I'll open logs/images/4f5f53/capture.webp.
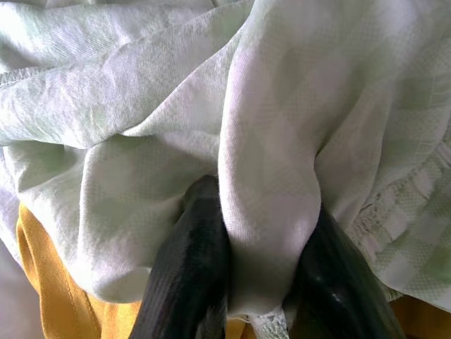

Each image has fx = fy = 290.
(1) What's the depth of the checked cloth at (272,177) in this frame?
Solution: about 2.5 inches
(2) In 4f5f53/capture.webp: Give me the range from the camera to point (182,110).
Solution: about 3.1 inches
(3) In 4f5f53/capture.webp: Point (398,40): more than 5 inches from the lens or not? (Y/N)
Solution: N
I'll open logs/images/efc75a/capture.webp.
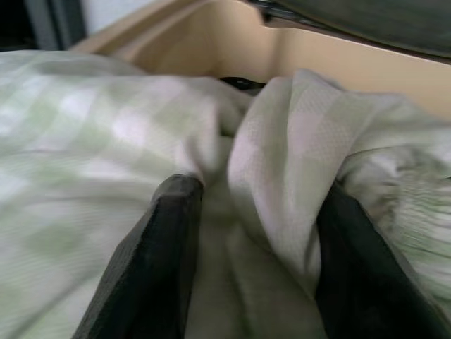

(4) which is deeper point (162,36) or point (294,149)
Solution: point (162,36)
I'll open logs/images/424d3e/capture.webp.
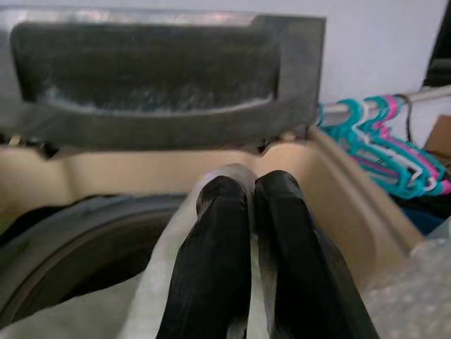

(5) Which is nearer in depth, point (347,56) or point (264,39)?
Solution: point (264,39)
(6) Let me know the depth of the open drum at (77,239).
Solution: about 17.0 inches
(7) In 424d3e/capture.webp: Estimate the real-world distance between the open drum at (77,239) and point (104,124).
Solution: about 7.1 inches
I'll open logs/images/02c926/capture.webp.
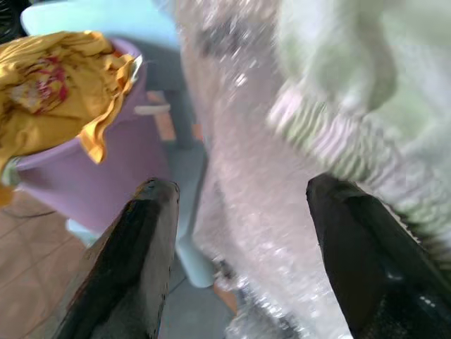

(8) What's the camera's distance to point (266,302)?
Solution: about 10.3 inches
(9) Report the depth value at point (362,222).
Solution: about 2.6 inches
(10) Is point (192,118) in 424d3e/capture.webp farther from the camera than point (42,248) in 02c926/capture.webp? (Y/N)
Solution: N
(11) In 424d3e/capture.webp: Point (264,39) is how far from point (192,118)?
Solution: about 5.8 inches
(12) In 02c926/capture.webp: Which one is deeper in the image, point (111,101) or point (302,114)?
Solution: point (111,101)
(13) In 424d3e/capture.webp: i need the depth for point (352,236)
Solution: about 12.5 inches
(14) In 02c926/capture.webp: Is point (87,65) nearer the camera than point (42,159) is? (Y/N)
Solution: N
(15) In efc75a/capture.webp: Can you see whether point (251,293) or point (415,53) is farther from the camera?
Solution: point (415,53)
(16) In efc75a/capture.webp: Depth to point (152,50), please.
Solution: about 9.8 inches
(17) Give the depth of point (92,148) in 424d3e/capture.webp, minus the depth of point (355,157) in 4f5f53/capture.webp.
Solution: 13.6 inches
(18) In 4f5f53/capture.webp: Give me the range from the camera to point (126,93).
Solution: about 3.3 inches
